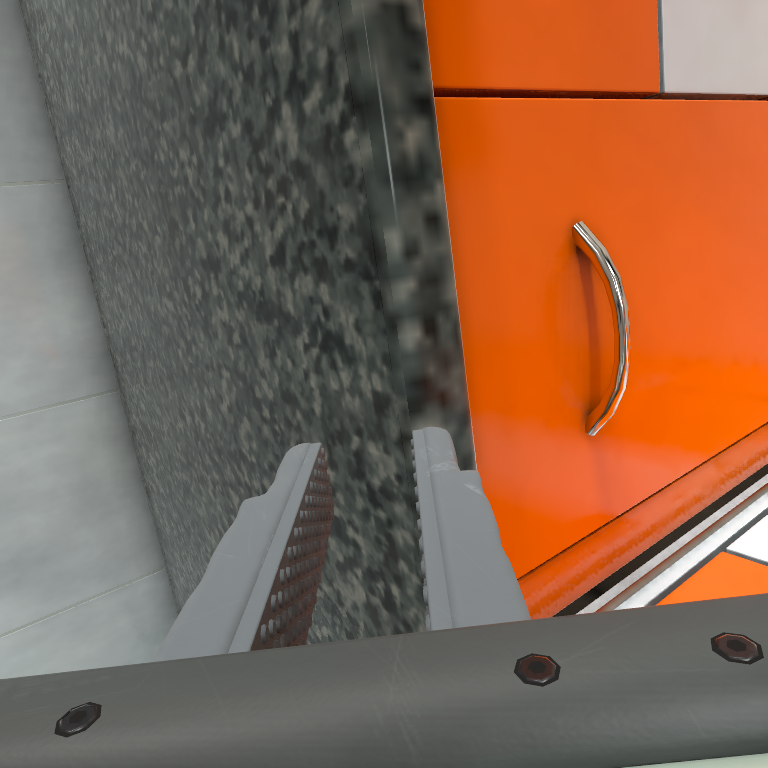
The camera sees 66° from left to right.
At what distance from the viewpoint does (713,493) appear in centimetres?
49.4

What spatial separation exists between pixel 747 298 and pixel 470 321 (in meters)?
0.309

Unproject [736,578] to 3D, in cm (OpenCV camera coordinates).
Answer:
(23.7, 13.1, 39.9)

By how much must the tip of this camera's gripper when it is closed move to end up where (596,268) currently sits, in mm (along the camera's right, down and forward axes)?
(127, -94, 161)

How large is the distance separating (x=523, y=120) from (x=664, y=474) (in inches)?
10.90

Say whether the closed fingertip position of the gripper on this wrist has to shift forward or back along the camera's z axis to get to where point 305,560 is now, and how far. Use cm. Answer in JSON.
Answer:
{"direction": "back", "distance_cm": 4.7}

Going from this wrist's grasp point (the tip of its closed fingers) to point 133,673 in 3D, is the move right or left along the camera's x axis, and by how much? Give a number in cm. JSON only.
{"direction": "left", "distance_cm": 2.7}

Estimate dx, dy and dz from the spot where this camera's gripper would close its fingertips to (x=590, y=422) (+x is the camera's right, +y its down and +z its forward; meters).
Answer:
(0.134, -0.003, 0.191)

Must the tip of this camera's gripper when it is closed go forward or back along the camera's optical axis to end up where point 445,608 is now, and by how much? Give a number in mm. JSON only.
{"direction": "back", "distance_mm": 90}

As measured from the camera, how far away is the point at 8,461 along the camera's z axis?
2.573 ft

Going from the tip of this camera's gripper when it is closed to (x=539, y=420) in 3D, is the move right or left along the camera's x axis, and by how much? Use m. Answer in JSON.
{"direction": "right", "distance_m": 0.096}

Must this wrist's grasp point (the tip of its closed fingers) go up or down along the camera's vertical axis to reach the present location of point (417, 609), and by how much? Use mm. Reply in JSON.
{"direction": "down", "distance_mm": 92}

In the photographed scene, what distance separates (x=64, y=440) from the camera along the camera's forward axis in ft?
2.690

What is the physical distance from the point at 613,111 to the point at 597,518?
0.258m

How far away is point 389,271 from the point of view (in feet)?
0.854

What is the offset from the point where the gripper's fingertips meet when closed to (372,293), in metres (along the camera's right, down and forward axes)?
(-0.002, -0.069, 0.088)

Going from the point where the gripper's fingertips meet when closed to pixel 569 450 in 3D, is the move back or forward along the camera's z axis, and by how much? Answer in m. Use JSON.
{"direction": "forward", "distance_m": 0.188}

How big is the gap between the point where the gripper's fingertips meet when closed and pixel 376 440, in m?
0.119

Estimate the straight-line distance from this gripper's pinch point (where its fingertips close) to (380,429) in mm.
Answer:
113

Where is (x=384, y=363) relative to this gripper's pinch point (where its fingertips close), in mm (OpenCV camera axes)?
(4, -37, 95)
